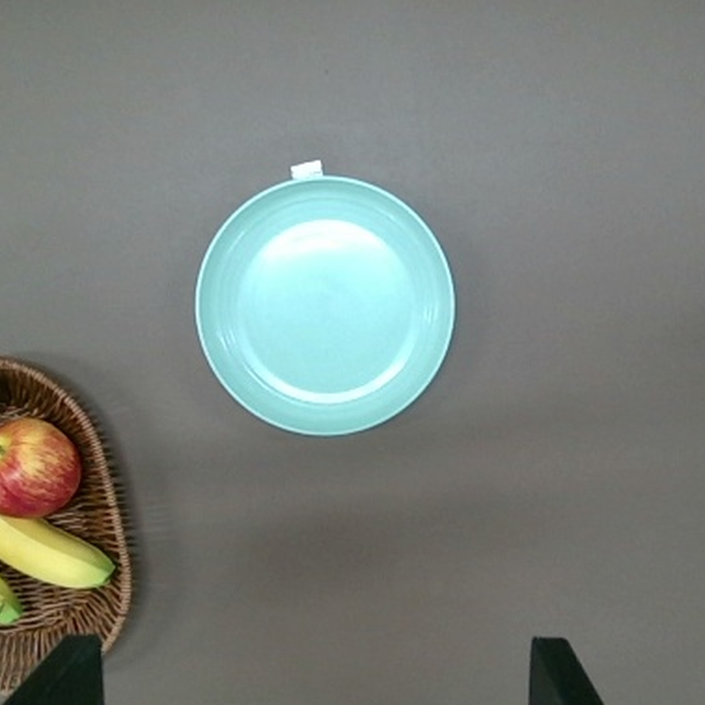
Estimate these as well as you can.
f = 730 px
Measured in real life, the longer item of the apple and the plate at (323, 286) is the plate.
With the plate at (323, 286) as the reference, the apple lies to the left in the picture.
Sliding the plate at (323, 286) over to the apple would move it in the image in this vertical direction: down.
